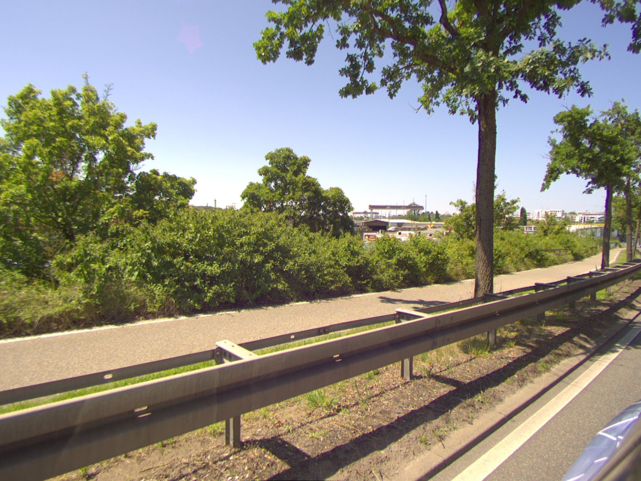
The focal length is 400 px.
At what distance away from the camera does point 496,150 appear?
638 centimetres

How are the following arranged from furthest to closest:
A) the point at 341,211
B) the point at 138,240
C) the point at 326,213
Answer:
the point at 341,211 → the point at 326,213 → the point at 138,240

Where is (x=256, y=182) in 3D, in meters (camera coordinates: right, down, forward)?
(-2.73, -2.36, 16.62)

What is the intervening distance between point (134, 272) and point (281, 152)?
11254mm

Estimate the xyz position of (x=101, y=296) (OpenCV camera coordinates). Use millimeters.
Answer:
(-3070, 764, 5379)

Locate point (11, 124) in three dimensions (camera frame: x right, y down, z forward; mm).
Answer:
(-5376, -1945, 6540)

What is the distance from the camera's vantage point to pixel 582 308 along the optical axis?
8.21 metres

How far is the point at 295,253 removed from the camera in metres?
8.05

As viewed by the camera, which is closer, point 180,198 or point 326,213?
point 180,198

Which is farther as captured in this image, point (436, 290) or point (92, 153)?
point (436, 290)

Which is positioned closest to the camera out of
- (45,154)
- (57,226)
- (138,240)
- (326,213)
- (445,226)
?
(138,240)

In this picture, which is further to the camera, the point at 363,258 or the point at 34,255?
the point at 363,258

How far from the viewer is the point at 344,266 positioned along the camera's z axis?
9.22 metres

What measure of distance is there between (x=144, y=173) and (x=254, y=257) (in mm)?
3017

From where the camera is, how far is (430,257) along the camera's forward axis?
37.3 ft

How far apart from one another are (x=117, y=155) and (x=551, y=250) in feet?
70.6

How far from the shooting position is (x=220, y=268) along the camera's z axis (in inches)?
257

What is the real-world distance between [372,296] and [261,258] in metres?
2.58

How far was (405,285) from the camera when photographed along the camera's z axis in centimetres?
1023

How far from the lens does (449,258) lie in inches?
484

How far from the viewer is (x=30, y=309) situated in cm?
466

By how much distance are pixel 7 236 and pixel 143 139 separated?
355 centimetres

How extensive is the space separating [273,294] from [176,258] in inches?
75.2
